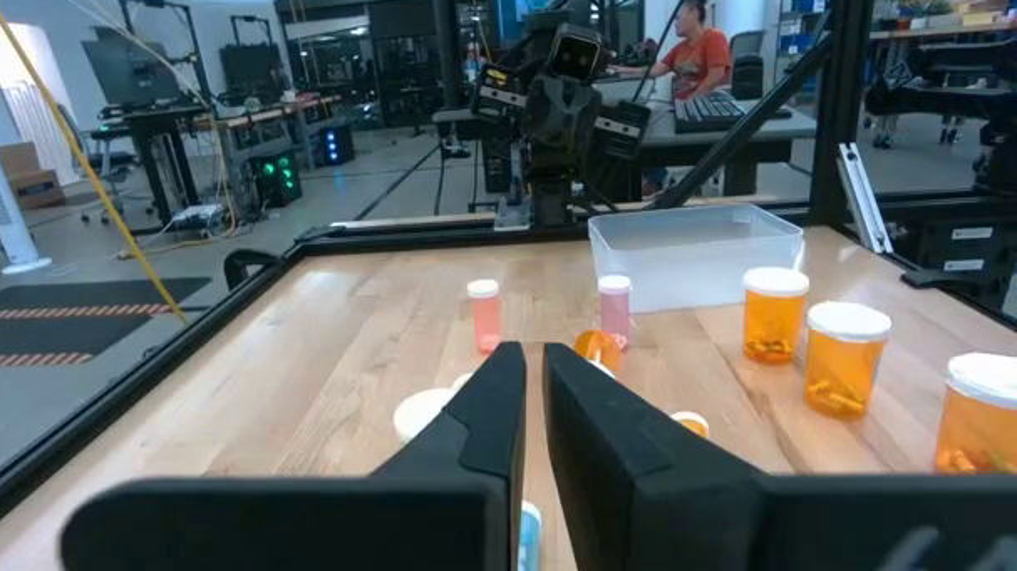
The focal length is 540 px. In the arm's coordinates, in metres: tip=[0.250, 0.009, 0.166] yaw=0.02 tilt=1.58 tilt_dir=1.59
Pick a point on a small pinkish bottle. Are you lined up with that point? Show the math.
Small pinkish bottle: pixel (483, 288)
Going straight down, the gripper lands: below the picture
Error right in the picture ~ -0.023 m
Error up in the picture ~ 0.334 m
Picture right, in the arm's axes = (cos(yaw), sin(yaw)) = (cos(0.02), sin(0.02)) = (1.000, 0.020)
Picture up, in the arm's axes = (-sin(yaw), cos(yaw)) = (-0.020, 1.000)
Move = error right * picture right + error up * picture up = -0.023 * (1.000, 0.020) + 0.334 * (-0.020, 1.000) = (-0.030, 0.334) m
Target = tip + move = (0.250, 0.009) + (-0.030, 0.334) = (0.220, 0.343) m
Length of the move = sqrt((-0.030)**2 + 0.334**2) = 0.335 m
Lined up (within 0.02 m)? 0.335 >= 0.02, so no
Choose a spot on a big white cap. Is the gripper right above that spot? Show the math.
Big white cap: pixel (846, 320)
Going straight down, the gripper lands: below the picture
Error right in the picture ~ 0.208 m
Error up in the picture ~ 0.215 m
Picture right, in the arm's axes = (cos(yaw), sin(yaw)) = (cos(0.02), sin(0.02)) = (1.000, 0.020)
Picture up, in the arm's axes = (-sin(yaw), cos(yaw)) = (-0.020, 1.000)
Move = error right * picture right + error up * picture up = 0.208 * (1.000, 0.020) + 0.215 * (-0.020, 1.000) = (0.204, 0.219) m
Target = tip + move = (0.250, 0.009) + (0.204, 0.219) = (0.454, 0.228) m
Length of the move = sqrt(0.204**2 + 0.219**2) = 0.299 m
Lined up (within 0.02 m)? 0.299 >= 0.02, so no
